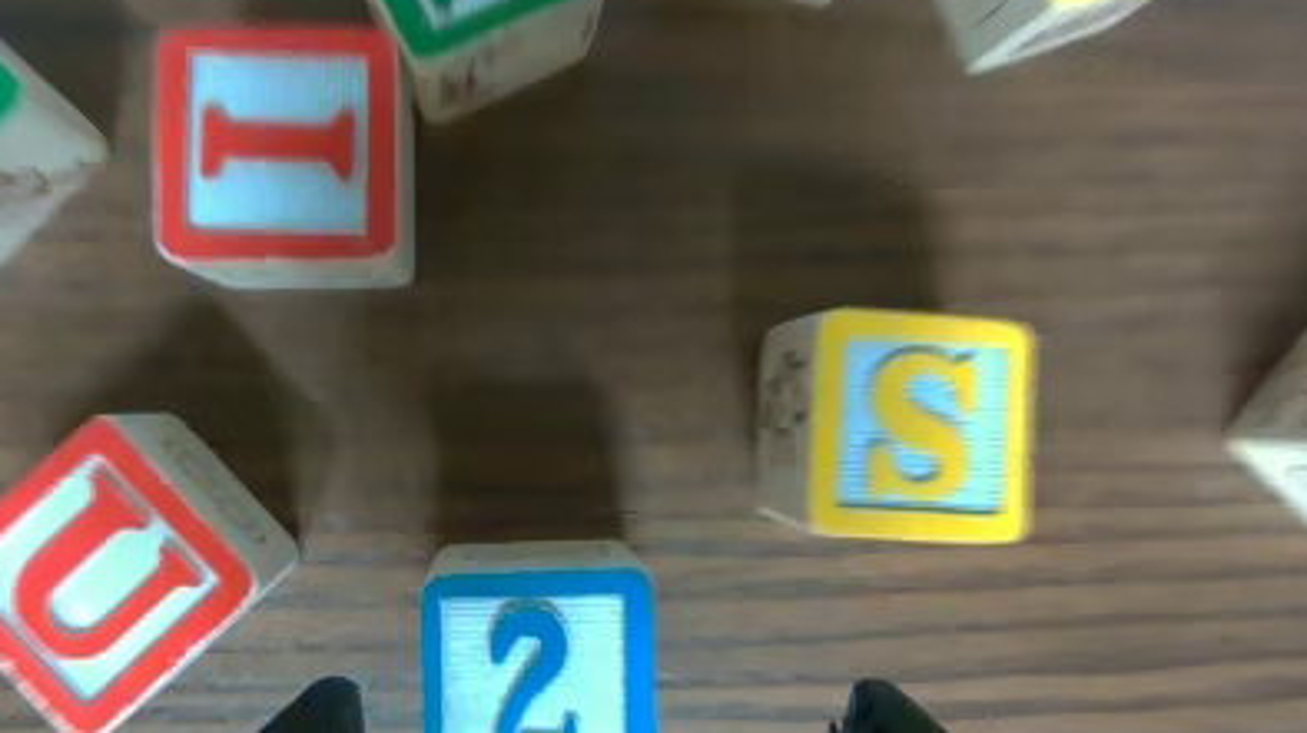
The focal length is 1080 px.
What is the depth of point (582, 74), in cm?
17.2
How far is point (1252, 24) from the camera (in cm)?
18.3
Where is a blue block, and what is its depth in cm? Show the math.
Position in the image: (535, 631)
Endpoints: (427, 692), (656, 687)
Apparent size = sqrt((656 - 427)^2 + (692 - 687)^2) = 229 px
Physical size ≈ 2.9 cm
Depth = focal length * physical size / apparent size = 1080 * 2.9 / 229 = 13.7 cm
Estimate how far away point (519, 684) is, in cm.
13.7
